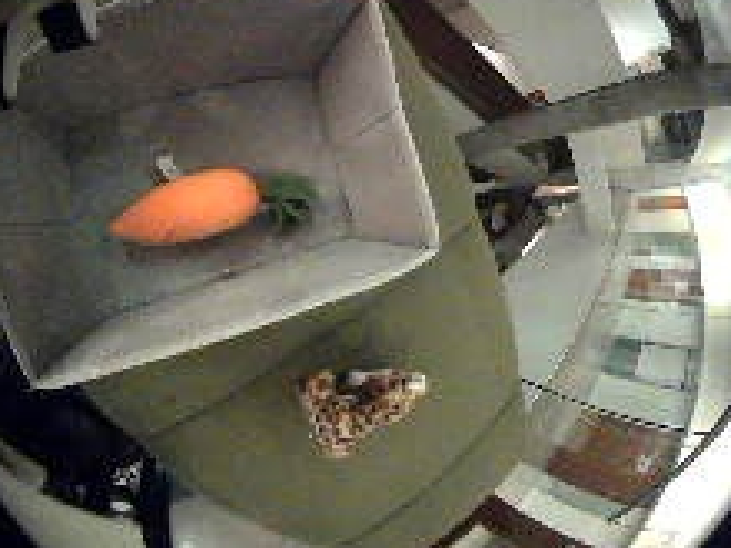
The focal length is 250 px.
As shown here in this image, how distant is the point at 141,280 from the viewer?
0.215 metres

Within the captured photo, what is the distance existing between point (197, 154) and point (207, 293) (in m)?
0.155

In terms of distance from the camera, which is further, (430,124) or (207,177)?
(430,124)

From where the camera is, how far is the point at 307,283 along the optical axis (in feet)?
0.594

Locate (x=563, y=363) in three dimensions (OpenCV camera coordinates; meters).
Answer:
(1.980, 0.986, 2.042)

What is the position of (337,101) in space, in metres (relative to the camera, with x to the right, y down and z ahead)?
(-0.031, -0.185, 0.226)

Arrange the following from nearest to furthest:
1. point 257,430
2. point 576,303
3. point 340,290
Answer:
point 340,290 < point 257,430 < point 576,303

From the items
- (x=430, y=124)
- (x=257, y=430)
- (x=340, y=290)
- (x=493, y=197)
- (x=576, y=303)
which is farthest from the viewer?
(x=493, y=197)

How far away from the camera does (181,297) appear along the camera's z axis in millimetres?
214

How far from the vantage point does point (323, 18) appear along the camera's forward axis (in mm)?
143

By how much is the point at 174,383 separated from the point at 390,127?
1.290 feet

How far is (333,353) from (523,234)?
6.055m

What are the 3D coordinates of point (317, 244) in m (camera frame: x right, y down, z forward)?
(-0.060, -0.036, 0.302)

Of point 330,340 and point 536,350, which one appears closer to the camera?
point 330,340

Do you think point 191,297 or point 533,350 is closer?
point 191,297

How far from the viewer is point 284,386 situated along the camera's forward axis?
338mm

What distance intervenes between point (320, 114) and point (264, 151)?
0.088m

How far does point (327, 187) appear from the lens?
294 mm

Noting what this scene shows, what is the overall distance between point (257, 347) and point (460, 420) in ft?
1.677

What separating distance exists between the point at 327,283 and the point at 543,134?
5145 millimetres

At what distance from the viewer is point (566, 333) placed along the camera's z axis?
2.290 meters

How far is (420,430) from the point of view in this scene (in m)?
0.481

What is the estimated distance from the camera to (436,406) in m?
0.493
